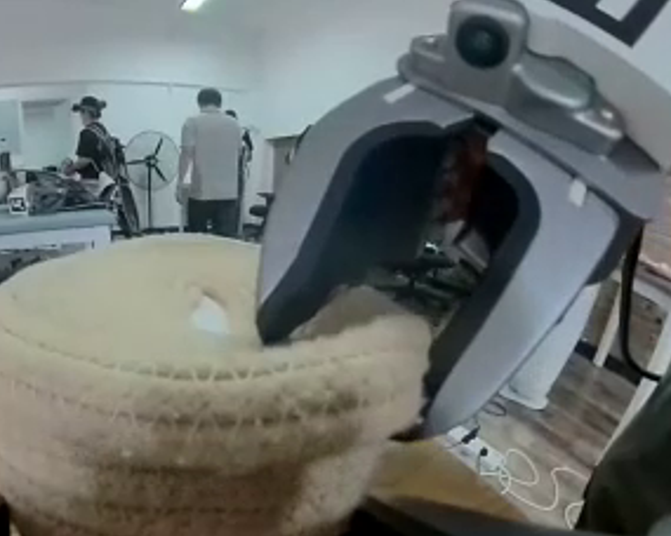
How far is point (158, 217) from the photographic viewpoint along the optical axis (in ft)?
15.446

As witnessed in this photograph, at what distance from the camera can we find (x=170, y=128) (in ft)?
15.190

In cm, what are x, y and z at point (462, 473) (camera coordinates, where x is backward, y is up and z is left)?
(-17.5, -10.0, -7.2)

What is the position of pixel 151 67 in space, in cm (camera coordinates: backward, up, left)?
(-426.0, 291.3, 225.0)

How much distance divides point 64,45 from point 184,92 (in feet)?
5.813

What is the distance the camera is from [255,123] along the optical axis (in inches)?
215.66

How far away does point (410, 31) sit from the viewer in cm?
340.3

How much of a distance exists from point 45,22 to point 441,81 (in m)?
5.566

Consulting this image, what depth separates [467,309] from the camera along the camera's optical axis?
0.357ft

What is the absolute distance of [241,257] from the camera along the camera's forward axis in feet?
0.755

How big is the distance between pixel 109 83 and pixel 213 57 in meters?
1.569

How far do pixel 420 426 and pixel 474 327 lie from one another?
0.030m

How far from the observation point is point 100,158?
7.898 feet

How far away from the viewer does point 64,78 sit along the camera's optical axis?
353.4 centimetres

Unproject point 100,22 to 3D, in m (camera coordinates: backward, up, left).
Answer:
(-3.632, 3.452, 2.681)

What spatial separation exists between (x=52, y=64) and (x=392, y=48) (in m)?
4.014

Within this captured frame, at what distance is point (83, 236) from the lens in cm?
86.5

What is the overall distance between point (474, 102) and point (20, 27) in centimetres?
559.8
